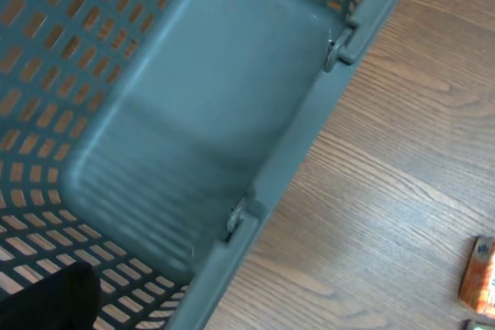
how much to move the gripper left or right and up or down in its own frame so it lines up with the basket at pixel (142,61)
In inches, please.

Left by 7.7 inches, down by 1.4 inches.

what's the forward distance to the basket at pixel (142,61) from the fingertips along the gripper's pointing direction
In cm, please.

Around 39.3 centimeters.

